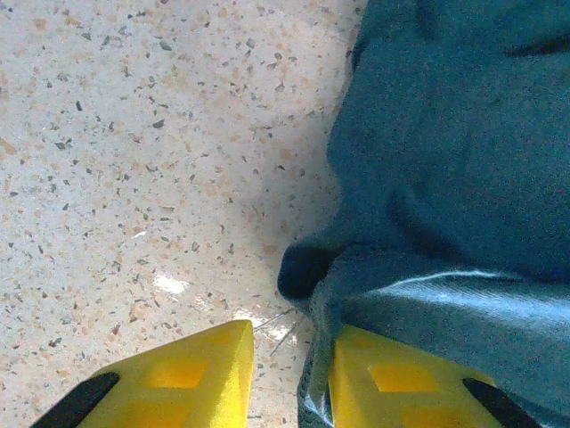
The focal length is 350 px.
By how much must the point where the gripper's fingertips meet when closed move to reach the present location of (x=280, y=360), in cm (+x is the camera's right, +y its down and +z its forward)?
(-0.3, 2.4, 4.5)

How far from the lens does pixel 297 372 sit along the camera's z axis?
5.45 inches

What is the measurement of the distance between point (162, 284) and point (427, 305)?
95 mm

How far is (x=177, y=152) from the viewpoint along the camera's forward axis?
12.2 cm

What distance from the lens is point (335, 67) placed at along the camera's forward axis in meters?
0.116

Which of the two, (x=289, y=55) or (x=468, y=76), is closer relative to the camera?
(x=468, y=76)

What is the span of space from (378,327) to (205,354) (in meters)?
0.045

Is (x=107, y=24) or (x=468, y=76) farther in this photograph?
(x=107, y=24)

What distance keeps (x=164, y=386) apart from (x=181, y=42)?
10.4 cm

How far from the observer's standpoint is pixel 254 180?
4.88 inches

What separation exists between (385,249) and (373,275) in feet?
0.054

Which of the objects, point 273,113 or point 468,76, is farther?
point 273,113

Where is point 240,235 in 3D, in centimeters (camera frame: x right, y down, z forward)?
(-1.7, 0.8, 12.8)

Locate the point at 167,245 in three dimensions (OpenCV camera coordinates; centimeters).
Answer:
(-4.4, 1.2, 12.9)

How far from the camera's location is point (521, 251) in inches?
3.56

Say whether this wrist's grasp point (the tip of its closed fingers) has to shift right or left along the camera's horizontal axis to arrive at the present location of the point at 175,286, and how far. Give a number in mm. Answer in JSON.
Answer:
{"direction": "left", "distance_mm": 43}

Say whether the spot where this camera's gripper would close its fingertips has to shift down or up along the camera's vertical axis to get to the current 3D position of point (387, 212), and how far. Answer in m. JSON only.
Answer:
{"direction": "up", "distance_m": 0.035}

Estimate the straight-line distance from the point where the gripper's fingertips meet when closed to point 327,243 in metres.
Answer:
0.034

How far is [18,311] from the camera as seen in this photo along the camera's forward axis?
0.446 feet

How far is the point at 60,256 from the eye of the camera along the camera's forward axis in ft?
0.430

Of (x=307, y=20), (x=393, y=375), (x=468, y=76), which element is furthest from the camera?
(x=307, y=20)

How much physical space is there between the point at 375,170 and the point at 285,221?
1.49 inches

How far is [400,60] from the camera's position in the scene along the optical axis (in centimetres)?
9.9

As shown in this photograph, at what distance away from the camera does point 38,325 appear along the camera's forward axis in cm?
13.7

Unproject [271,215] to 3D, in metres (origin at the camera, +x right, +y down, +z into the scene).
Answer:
(-0.005, 0.001, 0.126)

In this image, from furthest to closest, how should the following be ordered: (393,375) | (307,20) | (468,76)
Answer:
(307,20) → (468,76) → (393,375)

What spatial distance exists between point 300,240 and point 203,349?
0.060 m
